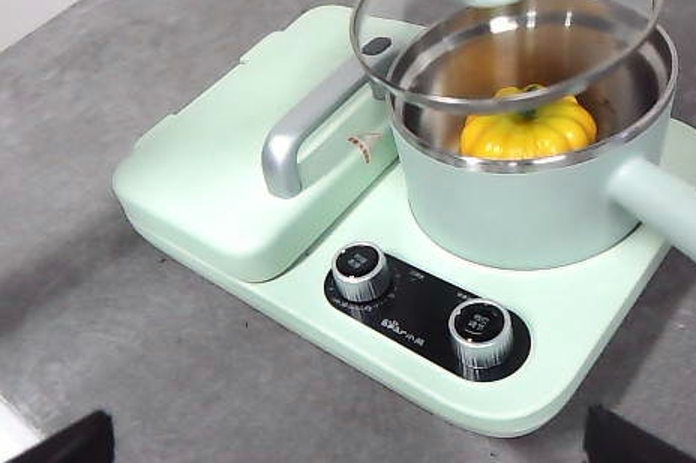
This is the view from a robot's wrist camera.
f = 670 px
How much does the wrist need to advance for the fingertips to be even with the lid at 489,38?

Around 34.0 centimeters to go.

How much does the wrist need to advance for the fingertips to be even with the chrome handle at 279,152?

Around 31.4 centimeters to go.

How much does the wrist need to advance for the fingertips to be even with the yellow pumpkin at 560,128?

Around 29.1 centimeters to go.

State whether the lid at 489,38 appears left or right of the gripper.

The lid at 489,38? right.

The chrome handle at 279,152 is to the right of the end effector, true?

no

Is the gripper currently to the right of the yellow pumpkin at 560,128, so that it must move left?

no

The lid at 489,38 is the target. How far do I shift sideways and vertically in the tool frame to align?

It's 8.9 centimeters to the right and 5.4 centimeters up in the gripper's frame.

